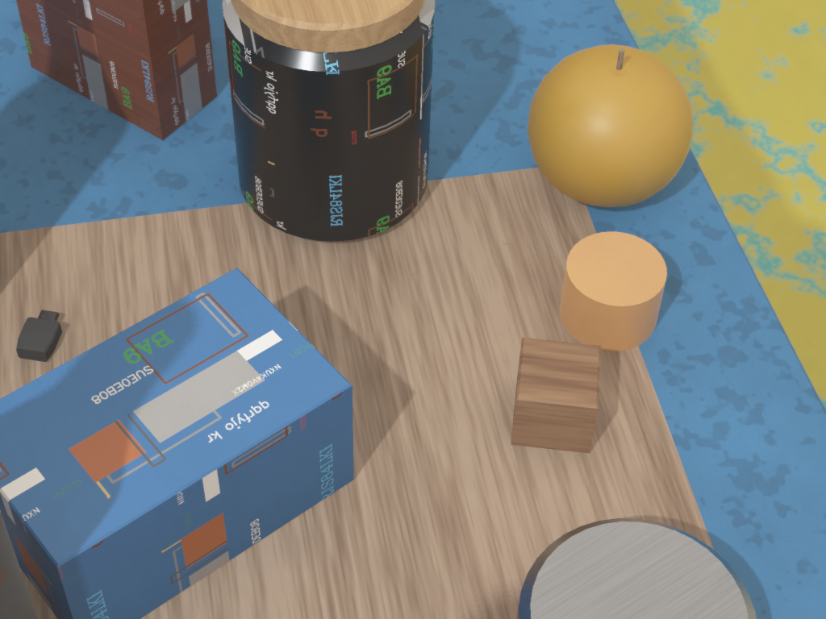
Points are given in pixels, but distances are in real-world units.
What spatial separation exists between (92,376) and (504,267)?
0.208 meters

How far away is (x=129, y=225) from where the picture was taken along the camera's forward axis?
27.42 inches

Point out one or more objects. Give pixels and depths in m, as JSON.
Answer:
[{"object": "cube", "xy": [556, 395], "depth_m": 0.597}, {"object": "cylinder", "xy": [612, 290], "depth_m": 0.636}]

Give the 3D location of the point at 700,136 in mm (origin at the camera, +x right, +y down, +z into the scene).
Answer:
(329, -198, 1727)

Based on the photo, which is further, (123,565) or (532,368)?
(532,368)

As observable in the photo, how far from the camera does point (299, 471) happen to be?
0.574m

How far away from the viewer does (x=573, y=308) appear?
2.121ft

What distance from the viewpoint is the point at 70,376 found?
0.558m

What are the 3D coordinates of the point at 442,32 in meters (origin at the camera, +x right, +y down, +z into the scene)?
(0.015, -0.145, 0.791)

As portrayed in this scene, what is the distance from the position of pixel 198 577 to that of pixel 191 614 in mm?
14

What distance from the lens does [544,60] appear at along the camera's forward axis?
0.779 metres

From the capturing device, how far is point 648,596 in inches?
21.10

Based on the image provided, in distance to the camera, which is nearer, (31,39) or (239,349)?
(239,349)

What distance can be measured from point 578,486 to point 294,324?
0.475ft

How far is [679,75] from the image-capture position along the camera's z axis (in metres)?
1.795

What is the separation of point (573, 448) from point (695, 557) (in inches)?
3.36

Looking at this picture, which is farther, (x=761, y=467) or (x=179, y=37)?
(x=179, y=37)

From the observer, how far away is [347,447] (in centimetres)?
58.7
